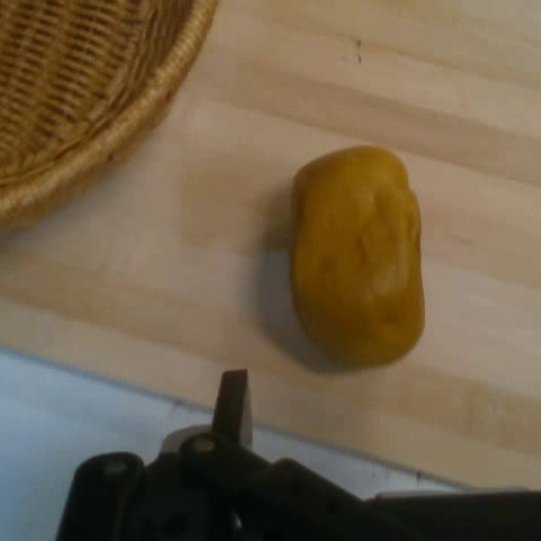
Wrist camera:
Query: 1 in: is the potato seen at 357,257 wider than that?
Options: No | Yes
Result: Yes
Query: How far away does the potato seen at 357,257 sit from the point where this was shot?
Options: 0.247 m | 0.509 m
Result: 0.247 m
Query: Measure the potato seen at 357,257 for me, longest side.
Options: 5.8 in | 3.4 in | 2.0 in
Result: 3.4 in
